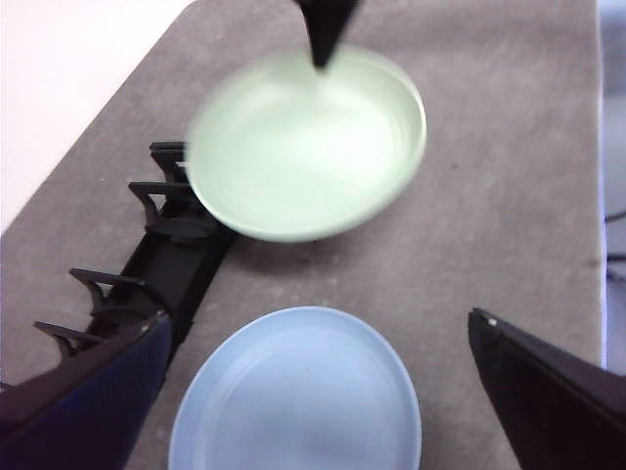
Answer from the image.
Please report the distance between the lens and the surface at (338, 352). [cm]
about 37 cm
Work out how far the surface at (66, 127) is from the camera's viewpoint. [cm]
about 76 cm
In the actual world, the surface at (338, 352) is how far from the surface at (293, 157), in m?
about 0.17 m
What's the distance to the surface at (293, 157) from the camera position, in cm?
about 39 cm
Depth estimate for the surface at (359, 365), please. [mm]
about 359 mm
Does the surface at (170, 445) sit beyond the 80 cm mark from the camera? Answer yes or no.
no
